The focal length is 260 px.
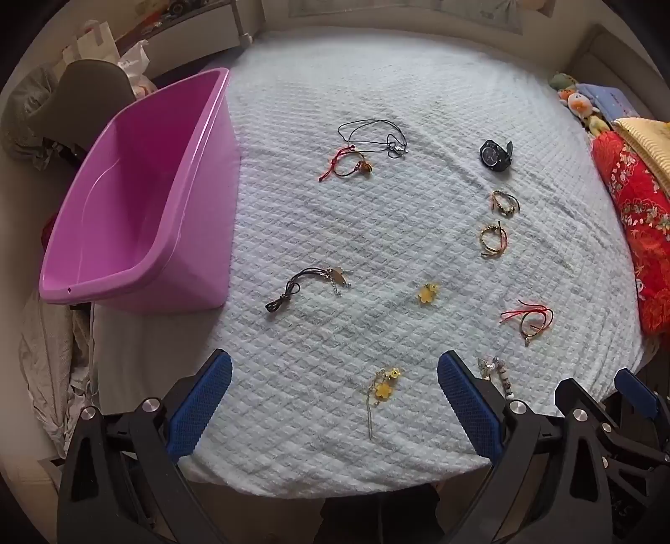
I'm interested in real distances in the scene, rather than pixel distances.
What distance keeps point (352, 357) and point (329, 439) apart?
0.108m

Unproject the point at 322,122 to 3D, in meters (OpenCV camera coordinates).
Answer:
(-0.025, -0.314, 0.442)

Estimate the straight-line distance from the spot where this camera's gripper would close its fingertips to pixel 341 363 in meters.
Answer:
0.180

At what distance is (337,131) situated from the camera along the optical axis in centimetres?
43.2

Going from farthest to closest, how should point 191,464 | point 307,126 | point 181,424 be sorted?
point 307,126, point 191,464, point 181,424

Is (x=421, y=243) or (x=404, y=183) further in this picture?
(x=404, y=183)

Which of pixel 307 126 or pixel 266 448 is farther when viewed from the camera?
pixel 307 126

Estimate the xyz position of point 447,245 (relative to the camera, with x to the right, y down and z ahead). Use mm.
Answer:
(161, -50, 345)

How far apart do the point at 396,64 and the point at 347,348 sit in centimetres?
78.0

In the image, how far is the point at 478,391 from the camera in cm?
7.9

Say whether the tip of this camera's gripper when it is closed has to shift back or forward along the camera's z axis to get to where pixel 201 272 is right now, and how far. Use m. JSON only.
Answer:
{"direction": "forward", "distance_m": 0.115}

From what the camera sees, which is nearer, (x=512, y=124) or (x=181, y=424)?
(x=181, y=424)

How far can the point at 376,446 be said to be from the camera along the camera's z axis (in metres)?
0.262

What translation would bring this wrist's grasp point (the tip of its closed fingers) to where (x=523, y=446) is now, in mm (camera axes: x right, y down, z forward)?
(56, 15, -82)

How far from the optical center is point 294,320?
1.044 ft

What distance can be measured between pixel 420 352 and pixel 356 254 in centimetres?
15.6

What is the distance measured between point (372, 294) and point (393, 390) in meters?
0.125

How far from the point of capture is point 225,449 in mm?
259

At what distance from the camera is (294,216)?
0.371 meters

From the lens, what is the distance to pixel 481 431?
0.224ft

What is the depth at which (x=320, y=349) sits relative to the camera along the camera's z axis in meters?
0.305

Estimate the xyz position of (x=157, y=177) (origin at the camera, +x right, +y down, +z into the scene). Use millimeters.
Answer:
(-367, -211, 405)

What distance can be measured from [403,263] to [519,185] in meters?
0.324

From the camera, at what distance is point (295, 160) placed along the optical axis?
0.408 metres

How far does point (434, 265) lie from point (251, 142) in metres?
0.397

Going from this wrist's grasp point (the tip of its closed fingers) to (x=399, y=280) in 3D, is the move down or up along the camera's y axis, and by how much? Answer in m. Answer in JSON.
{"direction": "up", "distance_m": 0.034}

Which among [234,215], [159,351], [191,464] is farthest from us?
[234,215]
